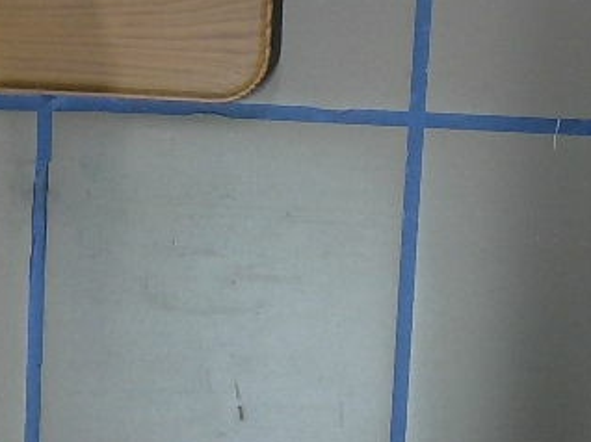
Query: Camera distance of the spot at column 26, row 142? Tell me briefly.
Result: That's 58.3 centimetres.
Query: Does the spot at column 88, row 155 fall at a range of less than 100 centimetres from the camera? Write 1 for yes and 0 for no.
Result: 1
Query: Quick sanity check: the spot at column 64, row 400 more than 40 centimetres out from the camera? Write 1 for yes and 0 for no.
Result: 1
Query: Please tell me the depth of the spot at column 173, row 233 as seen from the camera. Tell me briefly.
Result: Around 56.7 centimetres.
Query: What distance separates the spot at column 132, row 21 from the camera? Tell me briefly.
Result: Estimated at 56.5 centimetres.
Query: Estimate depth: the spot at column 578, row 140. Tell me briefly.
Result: It's about 51.5 centimetres away.
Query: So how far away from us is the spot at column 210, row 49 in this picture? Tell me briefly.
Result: 55.5 centimetres or so.
